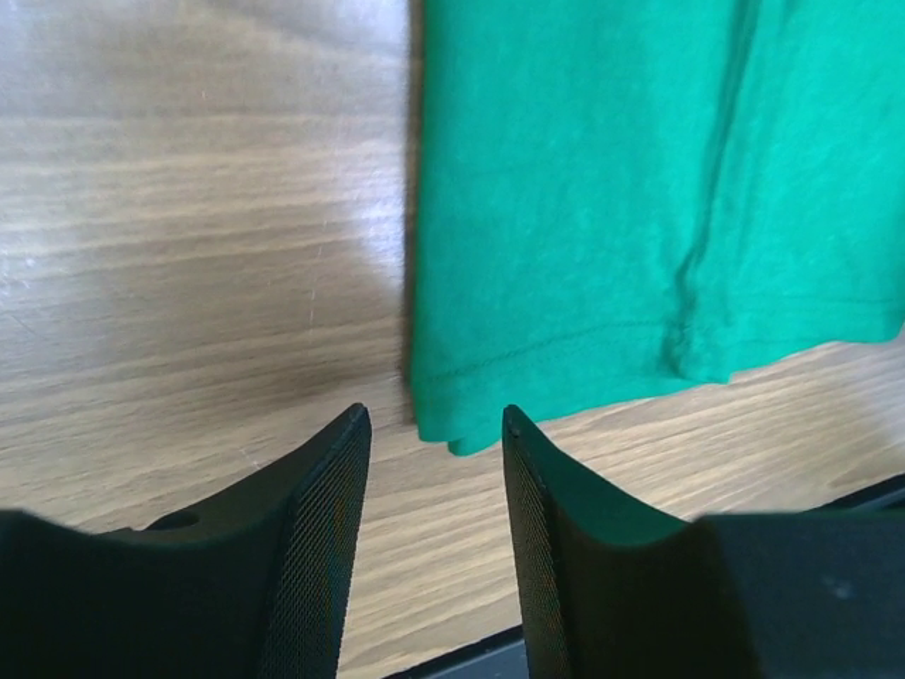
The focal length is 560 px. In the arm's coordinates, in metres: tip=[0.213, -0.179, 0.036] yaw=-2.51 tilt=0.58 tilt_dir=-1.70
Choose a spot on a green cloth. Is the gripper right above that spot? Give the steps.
Green cloth: at (661, 190)
Spot straight below the gripper: (406, 381)
Offset right in the picture ≈ 0.083 m
Offset up in the picture ≈ 0.051 m
Picture right, in the arm's axes = (cos(yaw), sin(yaw)) = (cos(-2.51), sin(-2.51)) = (-0.807, -0.590)
Picture up, in the arm's axes = (-sin(yaw), cos(yaw)) = (0.590, -0.807)
Move = offset right × picture right + offset up × picture up = 0.083 × (-0.807, -0.590) + 0.051 × (0.590, -0.807) = (-0.037, -0.090) m
Target = tip + move = (0.213, -0.179) + (-0.037, -0.090) = (0.176, -0.269) m
Length of the move = √((-0.037)² + (-0.090)²) = 0.097 m
Lined up (within 0.02 m)? 0.097 ≥ 0.02, so no
